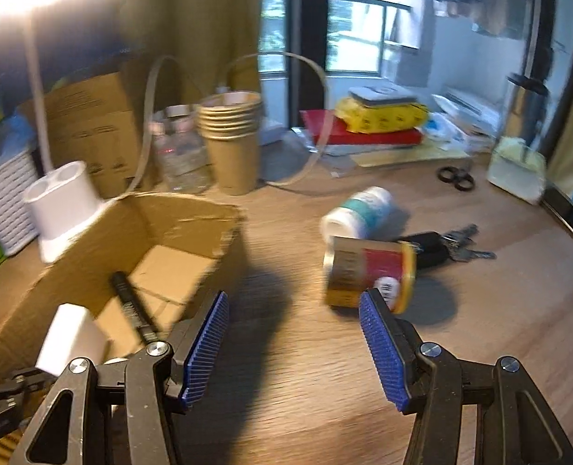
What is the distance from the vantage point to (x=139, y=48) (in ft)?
0.997

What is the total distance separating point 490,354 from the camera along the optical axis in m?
0.175

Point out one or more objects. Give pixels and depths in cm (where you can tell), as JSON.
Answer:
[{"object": "glass jar", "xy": [182, 156]}, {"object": "box", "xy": [185, 217], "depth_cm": 23.7}, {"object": "white bottle", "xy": [358, 212], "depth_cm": 24.9}]

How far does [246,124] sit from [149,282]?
0.601 feet

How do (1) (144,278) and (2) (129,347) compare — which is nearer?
(2) (129,347)

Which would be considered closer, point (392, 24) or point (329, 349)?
point (329, 349)

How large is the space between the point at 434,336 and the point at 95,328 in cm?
26.3

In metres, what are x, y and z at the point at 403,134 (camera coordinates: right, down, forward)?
(0.180, -0.149, 0.393)

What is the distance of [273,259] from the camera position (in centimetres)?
26.6

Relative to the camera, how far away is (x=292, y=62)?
49.7cm

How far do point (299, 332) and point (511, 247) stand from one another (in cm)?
26.0

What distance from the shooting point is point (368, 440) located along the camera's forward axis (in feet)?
0.471

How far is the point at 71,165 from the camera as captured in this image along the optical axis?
271 millimetres

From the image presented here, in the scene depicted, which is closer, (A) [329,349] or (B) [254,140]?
(A) [329,349]

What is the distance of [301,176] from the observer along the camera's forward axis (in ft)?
1.214

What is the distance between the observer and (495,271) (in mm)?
236

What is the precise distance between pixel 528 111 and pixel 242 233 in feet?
1.647

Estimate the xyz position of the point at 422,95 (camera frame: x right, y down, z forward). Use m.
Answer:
(1.109, -1.103, 1.937)
